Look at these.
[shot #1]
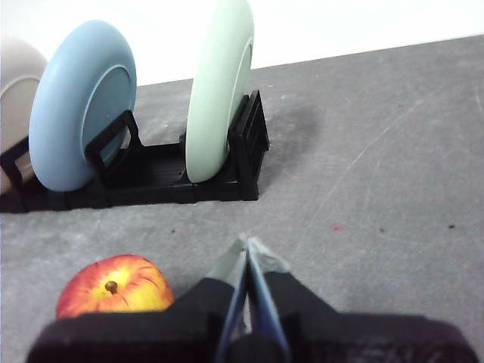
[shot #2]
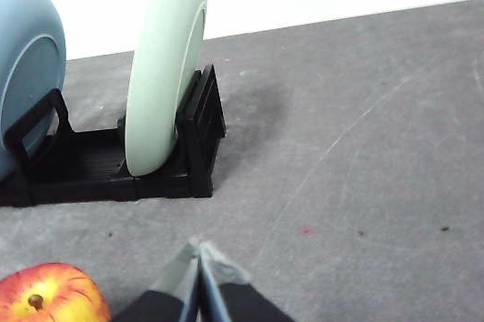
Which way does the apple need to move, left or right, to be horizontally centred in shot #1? right
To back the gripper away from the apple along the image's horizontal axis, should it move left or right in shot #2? right
